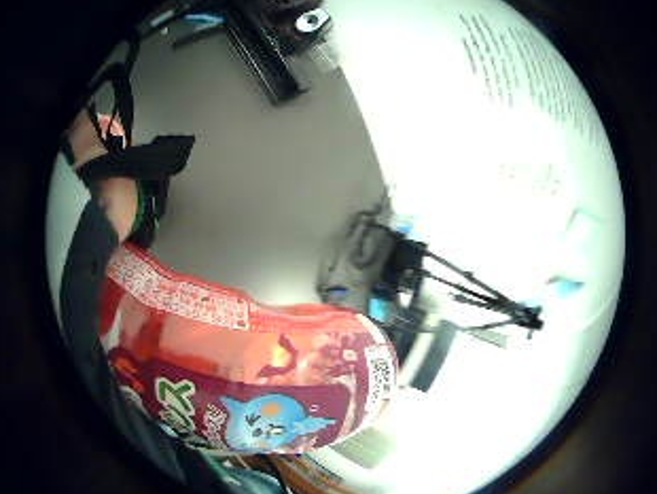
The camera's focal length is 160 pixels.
The surface at column 318, row 185 is less than 60 cm from camera, true? Yes.
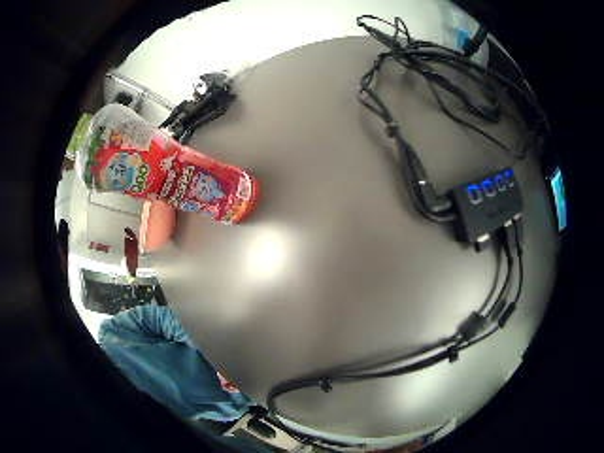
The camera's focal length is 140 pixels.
The surface at column 287, row 123 is less than 30 cm from camera, true? Yes.
